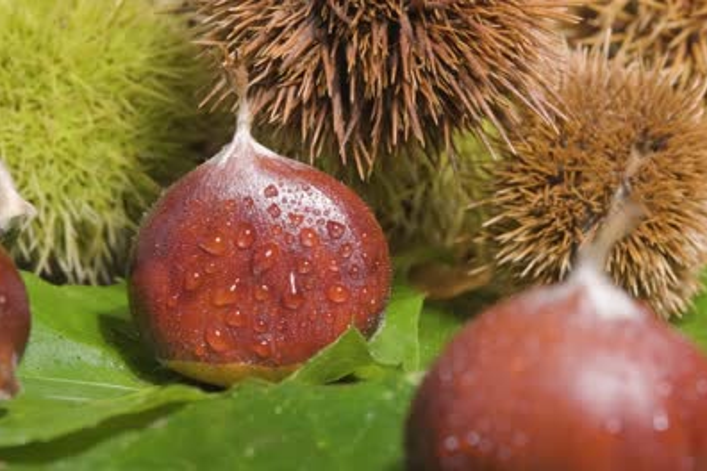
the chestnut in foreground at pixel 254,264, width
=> 3 centimetres.
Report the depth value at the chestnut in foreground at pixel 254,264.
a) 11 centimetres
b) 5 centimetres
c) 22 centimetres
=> c)
